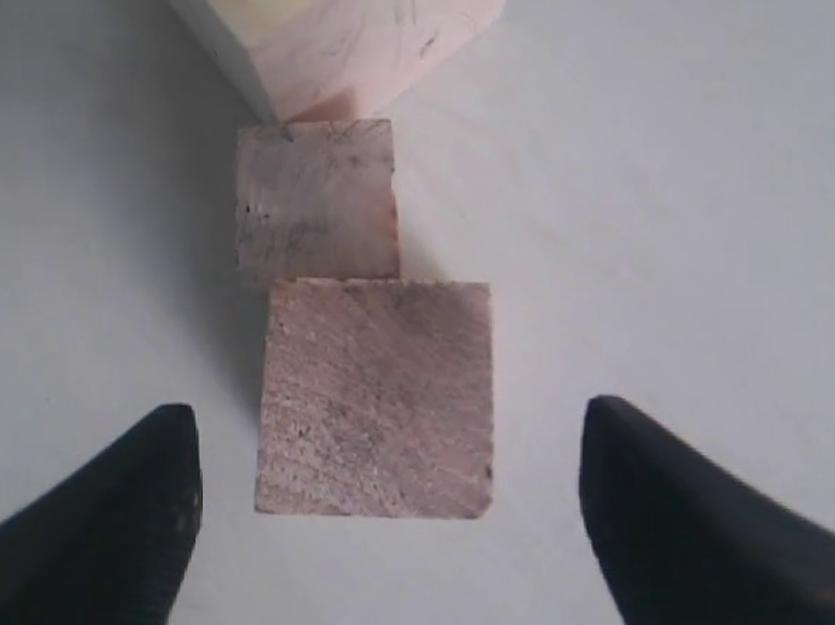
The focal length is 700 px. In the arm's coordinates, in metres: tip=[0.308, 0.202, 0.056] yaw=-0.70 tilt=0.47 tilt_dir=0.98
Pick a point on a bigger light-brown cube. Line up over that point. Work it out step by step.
Bigger light-brown cube: pixel (377, 398)
Going straight down, the gripper lands at: (393, 434)
Error right in the image ≈ -0.004 m
Error up in the image ≈ 0.006 m
Image right, in the arm's axes = (cos(yaw), sin(yaw)) = (cos(-0.70), sin(-0.70)) = (0.765, -0.644)
Image up, in the arm's axes = (-sin(yaw), cos(yaw)) = (0.644, 0.765)
Move = error right * image right + error up * image up = -0.004 * (0.765, -0.644) + 0.006 * (0.644, 0.765) = (0.001, 0.007) m
New position = tip + move = (0.308, 0.202) + (0.001, 0.007) = (0.309, 0.209) m
Length of the move = sqrt(0.001^2 + 0.007^2) = 0.007 m
Already lined up (within 0.02 m)? 0.007 < 0.02, so yes
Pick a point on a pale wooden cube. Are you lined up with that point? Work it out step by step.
Pale wooden cube: pixel (372, 17)
Going straight down, the gripper lands at: (393, 434)
Error right in the image ≈ -0.007 m
Error up in the image ≈ 0.089 m
Image right, in the arm's axes = (cos(yaw), sin(yaw)) = (cos(-0.70), sin(-0.70)) = (0.765, -0.644)
Image up, in the arm's axes = (-sin(yaw), cos(yaw)) = (0.644, 0.765)
Move = error right * image right + error up * image up = -0.007 * (0.765, -0.644) + 0.089 * (0.644, 0.765) = (0.052, 0.073) m
New position = tip + move = (0.308, 0.202) + (0.052, 0.073) = (0.360, 0.275) m
Length of the move = sqrt(0.052^2 + 0.073^2) = 0.090 m
Lined up (within 0.02 m)? 0.090 >= 0.02, so no
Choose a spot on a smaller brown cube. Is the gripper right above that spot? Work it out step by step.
Smaller brown cube: pixel (316, 200)
Going straight down, the gripper lands at: (393, 434)
Error right in the image ≈ -0.019 m
Error up in the image ≈ 0.051 m
Image right, in the arm's axes = (cos(yaw), sin(yaw)) = (cos(-0.70), sin(-0.70)) = (0.765, -0.644)
Image up, in the arm's axes = (-sin(yaw), cos(yaw)) = (0.644, 0.765)
Move = error right * image right + error up * image up = -0.019 * (0.765, -0.644) + 0.051 * (0.644, 0.765) = (0.018, 0.051) m
New position = tip + move = (0.308, 0.202) + (0.018, 0.051) = (0.326, 0.253) m
Length of the move = sqrt(0.018^2 + 0.051^2) = 0.054 m
Lined up (within 0.02 m)? 0.054 >= 0.02, so no
